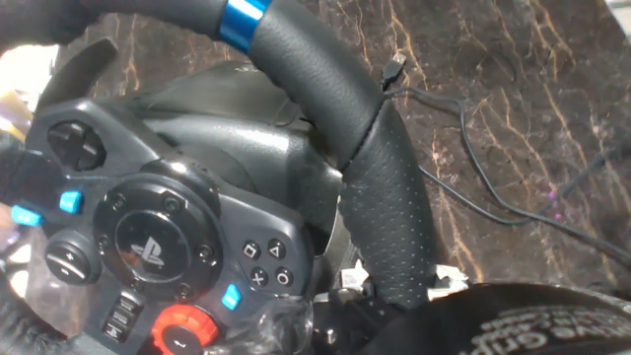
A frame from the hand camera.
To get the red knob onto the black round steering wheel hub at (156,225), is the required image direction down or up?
up
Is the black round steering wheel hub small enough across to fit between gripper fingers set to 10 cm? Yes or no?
Yes
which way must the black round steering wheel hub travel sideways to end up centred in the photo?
right
